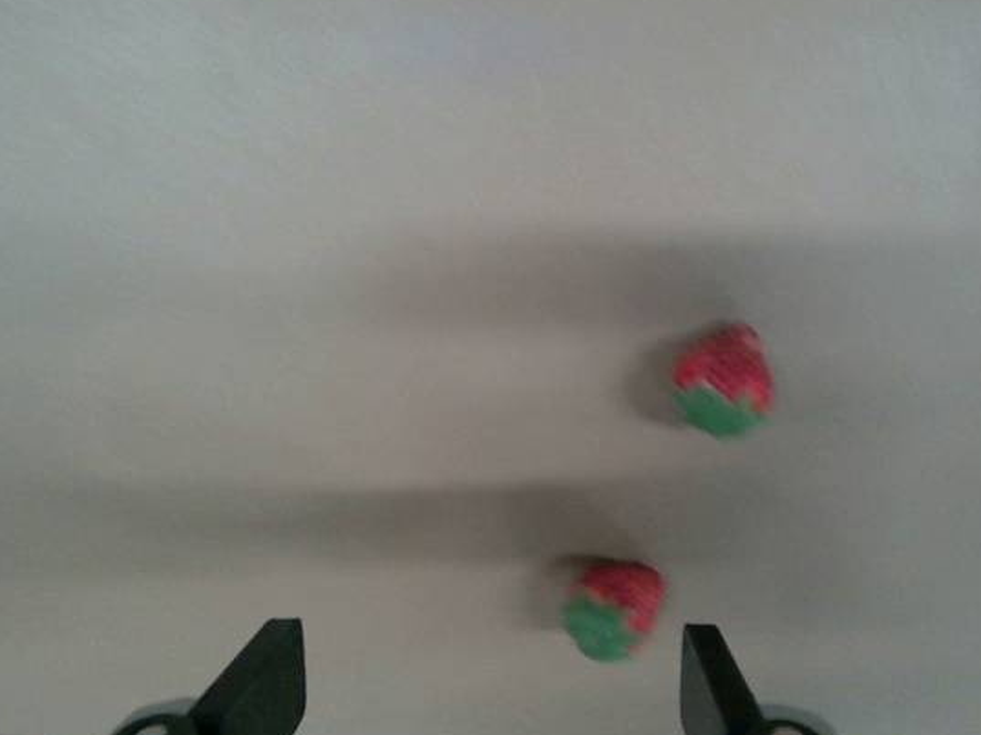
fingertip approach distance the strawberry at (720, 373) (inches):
2.3
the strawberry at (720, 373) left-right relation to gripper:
right
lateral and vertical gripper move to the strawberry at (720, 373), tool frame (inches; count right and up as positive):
(2.6, 2.2)
